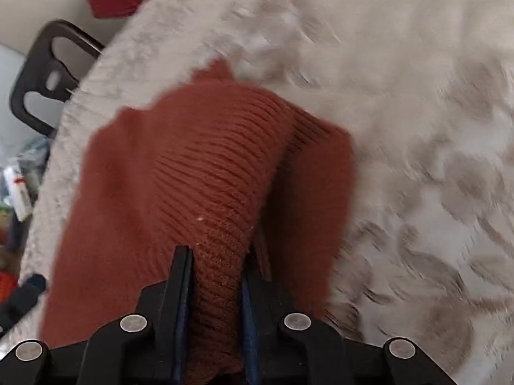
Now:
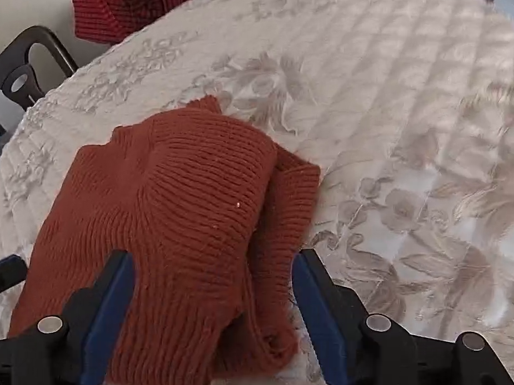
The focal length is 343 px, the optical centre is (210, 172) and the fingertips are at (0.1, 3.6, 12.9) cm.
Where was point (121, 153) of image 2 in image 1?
[130, 148]
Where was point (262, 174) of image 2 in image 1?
[270, 154]
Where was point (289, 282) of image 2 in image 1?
[324, 296]
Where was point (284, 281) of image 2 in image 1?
[319, 295]
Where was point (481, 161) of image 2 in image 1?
out of view
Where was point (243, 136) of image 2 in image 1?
[246, 106]
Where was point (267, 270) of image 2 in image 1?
[299, 282]
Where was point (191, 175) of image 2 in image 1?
[191, 168]
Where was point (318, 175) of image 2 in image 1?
[350, 142]
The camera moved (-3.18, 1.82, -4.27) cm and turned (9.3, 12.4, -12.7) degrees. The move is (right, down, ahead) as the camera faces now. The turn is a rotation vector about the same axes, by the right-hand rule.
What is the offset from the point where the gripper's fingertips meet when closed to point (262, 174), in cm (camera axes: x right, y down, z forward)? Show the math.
In image 1: (270, 154)
Lens distortion: small
With the camera's turn undone = (270, 154) rotated by (-9.3, -12.4, 12.7) degrees = (192, 215)
Disparity in x = 192 - 262 = -70 px
Pixels from centre = 192 - 210 = -18 px
Depth = (focal length * move right - pixels from centre * move ahead) / disparity = (343 * (-3.18) - (-18) * (-4.27)) / (-70) = (-1090.74 - 76.86) / (-70) = -1167.6 / (-70) = 16.7 cm
Right of the camera = (x - centre x) * depth / focal length = (262 - 210) * 16.7 / 343 = 2.5 cm
Down from the camera = (y - centre y) * depth / focal length = (174 - 172) * 16.7 / 343 = 0.1 cm
Offset = (right, down, depth) - fingertips = (2.5, 0.1, 16.7) - (0.1, 3.6, 12.9) = (2.4, -3.5, 3.8) cm
Between the fingers? no
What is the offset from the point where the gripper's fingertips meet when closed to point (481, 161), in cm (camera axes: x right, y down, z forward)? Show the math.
In image 1: out of view, so can't triangulate
Depth ≈ 13.1 cm
Right of the camera ≈ 13.5 cm
Down from the camera ≈ -0.5 cm
Offset = (right, down, depth) - fingertips = (13.5, -0.5, 13.1) - (0.1, 3.6, 12.9) = (13.4, -4.1, 0.2) cm
Between the fingers? no
